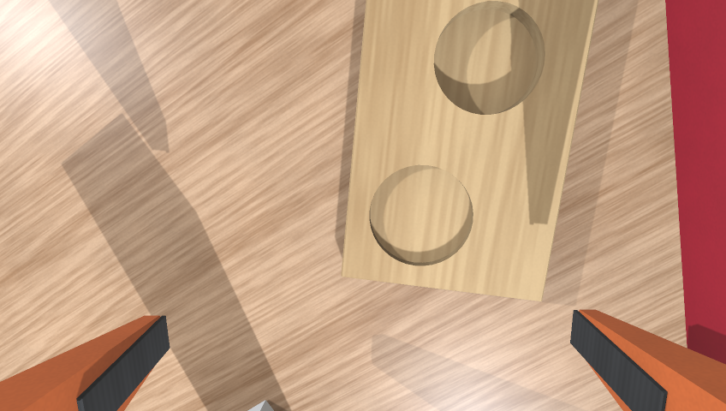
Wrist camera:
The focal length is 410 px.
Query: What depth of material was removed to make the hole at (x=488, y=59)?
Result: 0.8 centimetres.
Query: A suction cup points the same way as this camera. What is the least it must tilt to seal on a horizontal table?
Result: 11 degrees.
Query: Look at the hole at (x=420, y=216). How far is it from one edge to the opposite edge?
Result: 3.4 centimetres.
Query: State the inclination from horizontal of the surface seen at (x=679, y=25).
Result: 90 degrees.
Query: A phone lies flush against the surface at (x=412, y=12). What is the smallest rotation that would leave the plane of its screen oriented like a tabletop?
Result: 0 degrees.
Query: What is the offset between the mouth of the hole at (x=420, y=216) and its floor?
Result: 0.4 centimetres.
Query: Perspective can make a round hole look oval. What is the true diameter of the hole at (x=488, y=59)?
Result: 3.3 centimetres.
